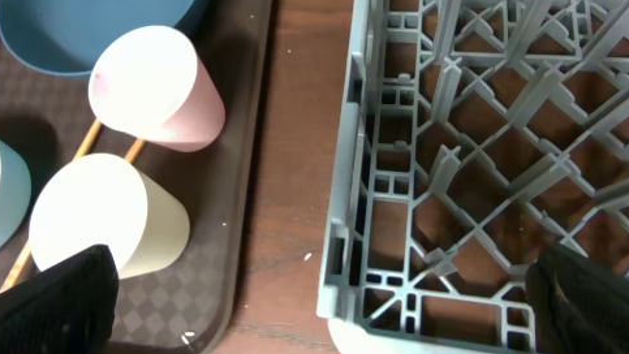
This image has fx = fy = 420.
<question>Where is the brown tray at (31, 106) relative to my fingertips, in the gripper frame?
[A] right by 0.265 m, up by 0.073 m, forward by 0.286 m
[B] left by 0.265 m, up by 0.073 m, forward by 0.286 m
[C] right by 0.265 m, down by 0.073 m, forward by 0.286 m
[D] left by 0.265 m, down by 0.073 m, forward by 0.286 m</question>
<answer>D</answer>
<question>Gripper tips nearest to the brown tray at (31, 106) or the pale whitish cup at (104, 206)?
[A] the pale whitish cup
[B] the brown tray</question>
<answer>A</answer>
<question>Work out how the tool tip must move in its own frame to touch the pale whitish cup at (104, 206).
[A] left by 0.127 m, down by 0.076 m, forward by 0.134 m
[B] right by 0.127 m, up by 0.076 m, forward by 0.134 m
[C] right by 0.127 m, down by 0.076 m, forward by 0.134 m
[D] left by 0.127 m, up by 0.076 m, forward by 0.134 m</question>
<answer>A</answer>
